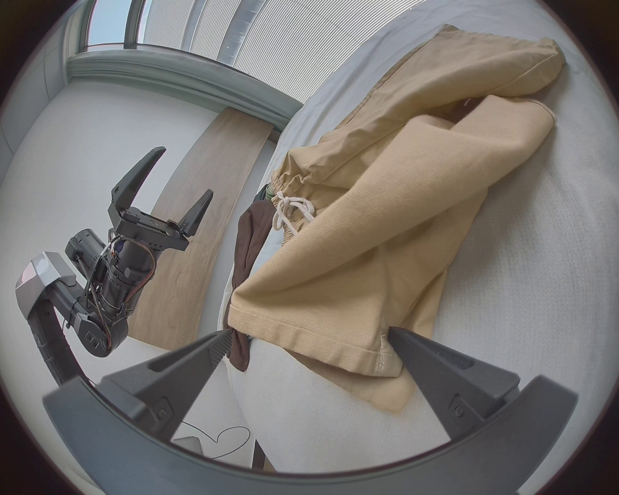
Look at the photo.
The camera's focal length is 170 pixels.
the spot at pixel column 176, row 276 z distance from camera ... 63 cm
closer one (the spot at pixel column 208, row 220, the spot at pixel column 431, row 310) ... the spot at pixel column 431, row 310
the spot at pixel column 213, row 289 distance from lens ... 72 cm
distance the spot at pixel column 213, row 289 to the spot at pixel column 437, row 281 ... 85 cm
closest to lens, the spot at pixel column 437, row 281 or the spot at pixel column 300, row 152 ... the spot at pixel column 437, row 281
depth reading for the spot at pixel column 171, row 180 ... 68 cm
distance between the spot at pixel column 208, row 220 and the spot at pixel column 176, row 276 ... 31 cm
